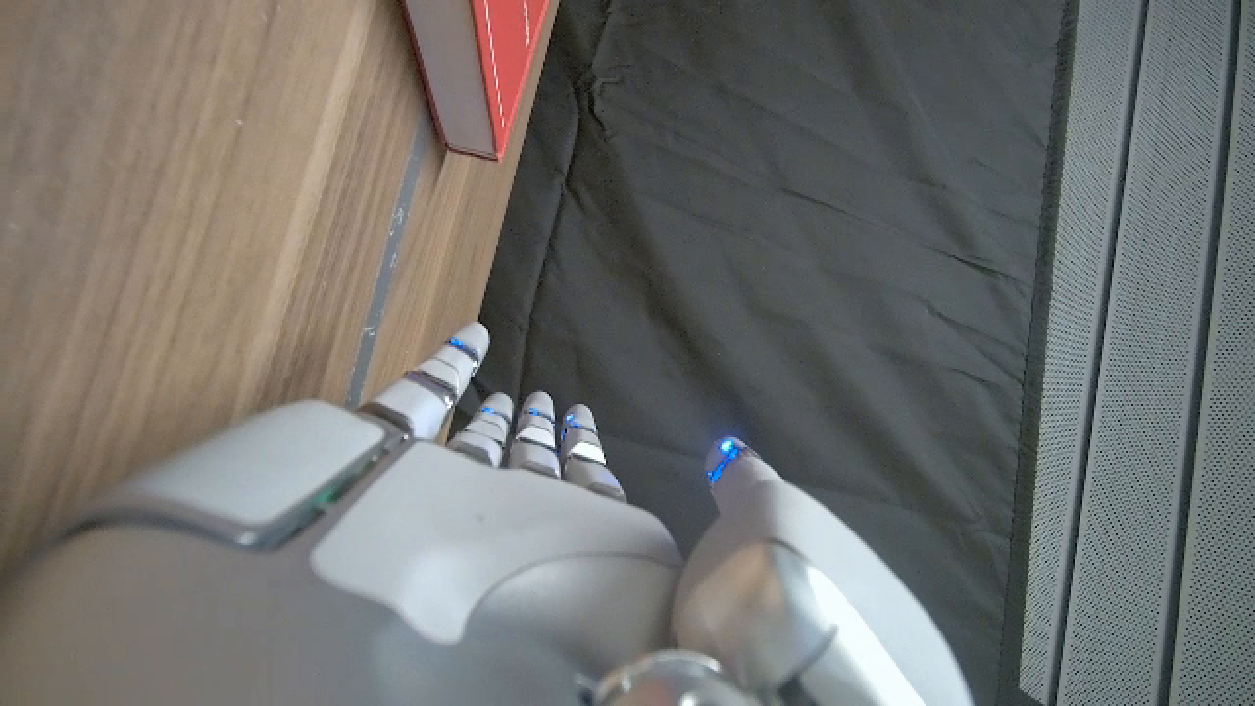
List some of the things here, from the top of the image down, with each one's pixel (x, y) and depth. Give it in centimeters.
- gray perforated metal panel: [1104, 53], 121.1 cm
- black cloth: [804, 232], 62.0 cm

